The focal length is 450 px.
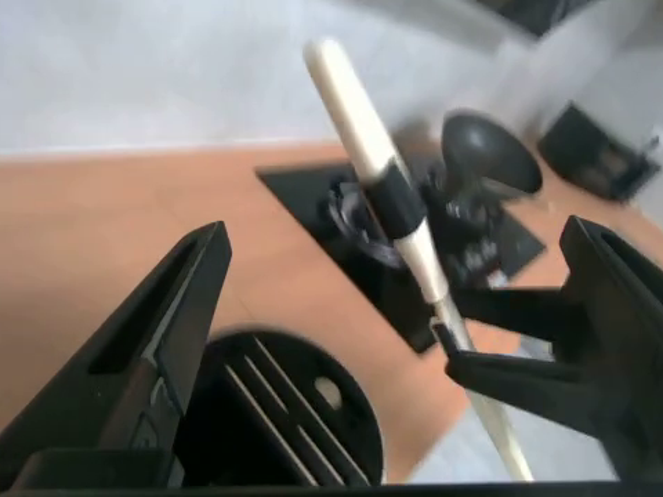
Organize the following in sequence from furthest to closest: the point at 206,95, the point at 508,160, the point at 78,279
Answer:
the point at 508,160 > the point at 206,95 > the point at 78,279

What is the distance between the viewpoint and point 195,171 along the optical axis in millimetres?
684

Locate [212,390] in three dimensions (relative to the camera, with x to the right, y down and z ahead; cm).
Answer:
(-6.8, 8.1, 26.0)

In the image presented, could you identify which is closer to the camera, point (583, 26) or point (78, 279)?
point (78, 279)

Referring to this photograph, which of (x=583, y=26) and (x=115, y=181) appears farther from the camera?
(x=583, y=26)

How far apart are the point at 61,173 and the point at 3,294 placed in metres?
0.193

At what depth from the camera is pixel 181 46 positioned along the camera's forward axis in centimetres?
59.8

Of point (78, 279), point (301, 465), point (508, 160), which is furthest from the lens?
point (508, 160)

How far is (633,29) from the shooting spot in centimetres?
151.0

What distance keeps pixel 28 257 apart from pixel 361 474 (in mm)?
421

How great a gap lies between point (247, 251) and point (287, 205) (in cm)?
12.6

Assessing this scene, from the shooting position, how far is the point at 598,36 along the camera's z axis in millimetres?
1363

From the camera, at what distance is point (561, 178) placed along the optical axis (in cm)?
147.8

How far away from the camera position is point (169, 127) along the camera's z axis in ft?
2.215

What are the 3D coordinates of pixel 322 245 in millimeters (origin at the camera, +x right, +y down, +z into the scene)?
(-11, -5, 632)

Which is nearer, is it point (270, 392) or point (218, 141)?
point (270, 392)

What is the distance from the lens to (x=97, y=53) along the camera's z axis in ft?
1.803

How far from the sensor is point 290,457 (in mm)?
256

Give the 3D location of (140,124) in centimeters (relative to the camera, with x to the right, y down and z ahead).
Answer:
(-26.9, -17.5, 65.5)

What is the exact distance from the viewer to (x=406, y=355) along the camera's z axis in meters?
0.554

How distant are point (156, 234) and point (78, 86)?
0.654 feet

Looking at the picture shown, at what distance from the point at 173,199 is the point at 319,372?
1.364 ft

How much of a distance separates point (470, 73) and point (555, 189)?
526mm
